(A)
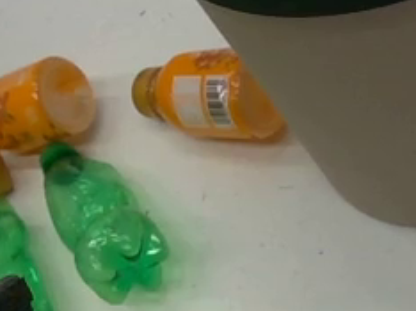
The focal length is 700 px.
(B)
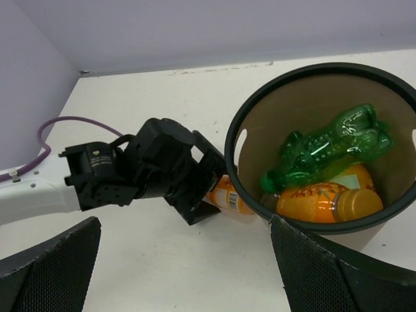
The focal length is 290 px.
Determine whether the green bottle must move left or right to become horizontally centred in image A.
Right
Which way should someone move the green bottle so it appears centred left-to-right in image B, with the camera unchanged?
Left
